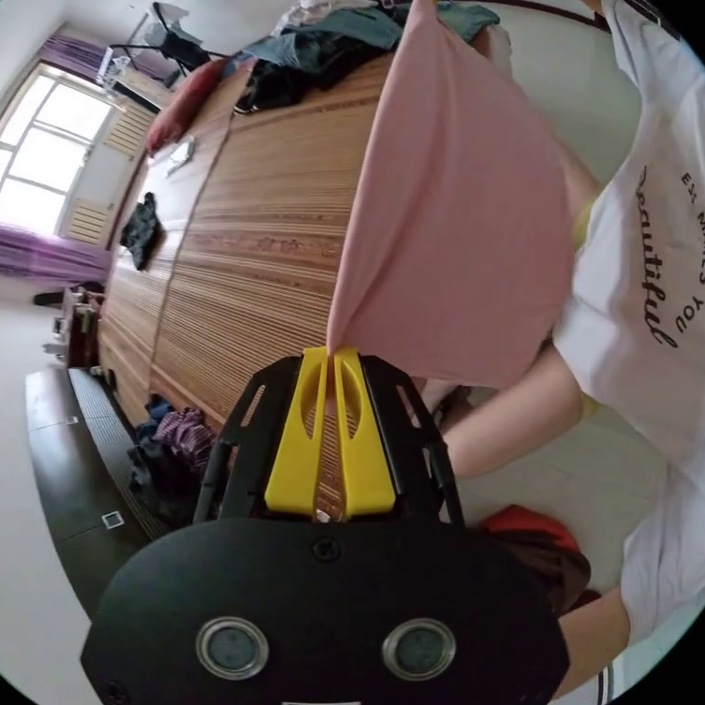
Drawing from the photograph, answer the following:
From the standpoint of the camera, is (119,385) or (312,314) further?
(119,385)

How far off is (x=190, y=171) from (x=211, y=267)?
3.808ft

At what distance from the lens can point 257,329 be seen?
4.174ft

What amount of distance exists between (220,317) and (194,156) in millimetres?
1689

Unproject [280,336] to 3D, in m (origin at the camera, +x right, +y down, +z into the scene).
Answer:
(-0.340, -0.077, 1.207)

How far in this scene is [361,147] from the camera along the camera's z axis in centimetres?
108.1

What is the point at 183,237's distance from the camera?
5.259ft

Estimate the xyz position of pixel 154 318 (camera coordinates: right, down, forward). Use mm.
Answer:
(-1576, -271, 1707)

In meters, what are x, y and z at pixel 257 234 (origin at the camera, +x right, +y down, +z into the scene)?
(-0.520, -0.658, 1.308)

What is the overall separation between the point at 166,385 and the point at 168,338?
1.133ft

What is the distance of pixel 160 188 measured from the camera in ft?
6.171

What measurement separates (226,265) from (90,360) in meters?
3.171

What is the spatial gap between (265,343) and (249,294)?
0.294 meters

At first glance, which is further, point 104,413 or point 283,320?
point 104,413

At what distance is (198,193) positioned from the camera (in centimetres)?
157.5

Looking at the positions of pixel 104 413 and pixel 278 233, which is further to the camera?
pixel 104 413

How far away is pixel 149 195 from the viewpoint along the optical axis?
6.419ft

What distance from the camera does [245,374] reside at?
128.9 cm

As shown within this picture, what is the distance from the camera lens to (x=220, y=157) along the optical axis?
151.4cm

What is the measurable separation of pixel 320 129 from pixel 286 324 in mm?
1146

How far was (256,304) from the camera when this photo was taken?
128.2cm
